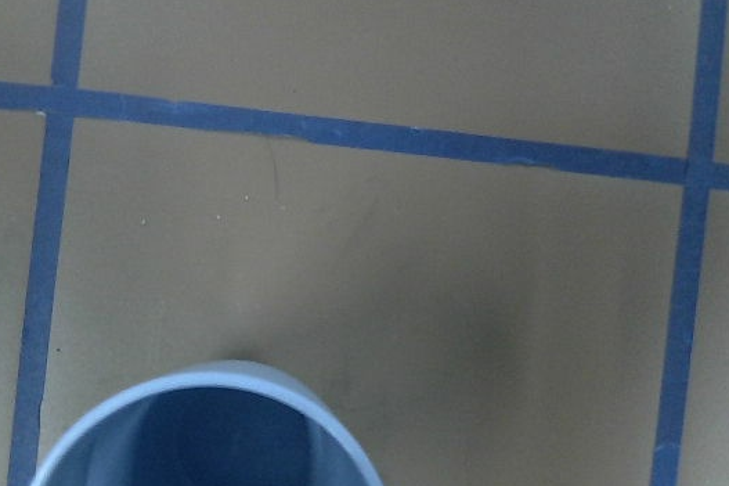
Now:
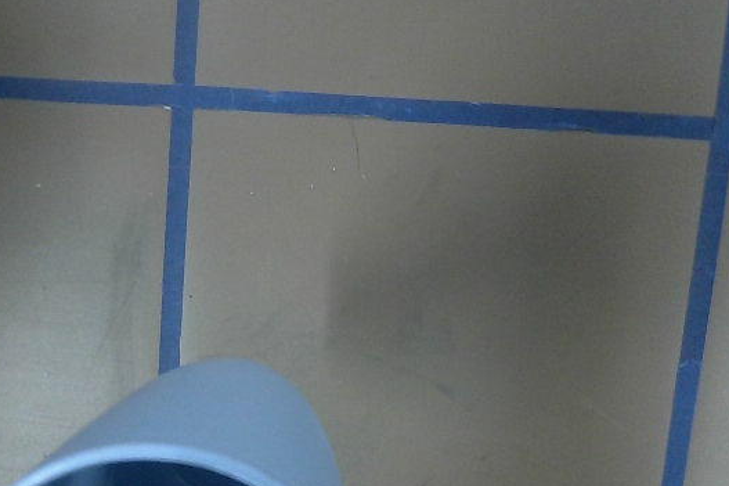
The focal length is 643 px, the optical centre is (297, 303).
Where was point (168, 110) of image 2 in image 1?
[41, 116]
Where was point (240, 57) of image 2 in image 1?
[135, 58]
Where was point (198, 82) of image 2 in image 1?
[82, 85]
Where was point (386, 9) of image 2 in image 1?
[314, 13]
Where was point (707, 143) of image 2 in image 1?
[680, 187]
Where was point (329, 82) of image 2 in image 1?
[244, 94]
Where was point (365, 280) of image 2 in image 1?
[281, 335]
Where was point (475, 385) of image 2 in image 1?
[414, 470]
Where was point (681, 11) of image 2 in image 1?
[647, 38]
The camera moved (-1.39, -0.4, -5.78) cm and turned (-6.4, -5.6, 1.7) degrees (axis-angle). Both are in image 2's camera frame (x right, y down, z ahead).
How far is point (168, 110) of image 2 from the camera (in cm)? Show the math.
Same point in image 1: (41, 116)
Lens distortion: small
With the camera's turn undone = (41, 116) rotated by (6.4, 5.6, -1.7) degrees = (97, 50)
Shift in x = 97 - 168 = -71 px
Pixels from centre = 97 - 297 = -200 px
Depth = (focal length × move right - pixels from centre × move ahead) / shift = (643 × (-1.39) - (-200) × (-5.78)) / (-71) = (-893.77 - 1156) / (-71) = -2049.77 / (-71) = 28.9 cm
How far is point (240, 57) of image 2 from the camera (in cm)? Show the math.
Same point in image 1: (135, 58)
Lens distortion: small
With the camera's turn undone = (135, 58) rotated by (6.4, 5.6, -1.7) degrees = (186, -18)
Shift in y = -18 - 57 = -75 px
Pixels from centre = -18 - 303 = -321 px
Depth = (focal length × move down - pixels from centre × move ahead) / shift = (643 × (-0.4) - (-321) × (-5.78)) / (-75) = (-257.2 - 1855.38) / (-75) = -2112.58 / (-75) = 28.2 cm
